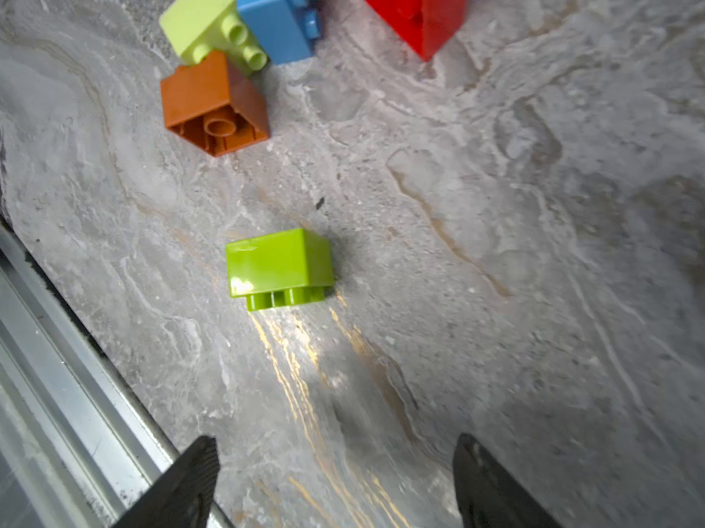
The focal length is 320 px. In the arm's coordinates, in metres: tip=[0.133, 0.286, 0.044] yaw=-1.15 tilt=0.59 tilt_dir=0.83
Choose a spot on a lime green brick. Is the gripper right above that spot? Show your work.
Lime green brick: pixel (201, 26)
Where the gripper would land: (361, 413)
Error right in the image ≈ -0.056 m
Error up in the image ≈ 0.144 m
Image right, in the arm's axes = (cos(yaw), sin(yaw)) = (cos(-1.15), sin(-1.15)) = (0.408, -0.913)
Image up, in the arm's axes = (-sin(yaw), cos(yaw)) = (0.913, 0.408)
Move = error right · image right + error up · image up = -0.056 · (0.408, -0.913) + 0.144 · (0.913, 0.408) = (0.109, 0.110) m
Target = tip + move = (0.133, 0.286) + (0.109, 0.110) = (0.242, 0.396) m
Length of the move = √(0.109² + 0.110²) = 0.155 m
Lined up (within 0.02 m)? 0.155 ≥ 0.02, so no
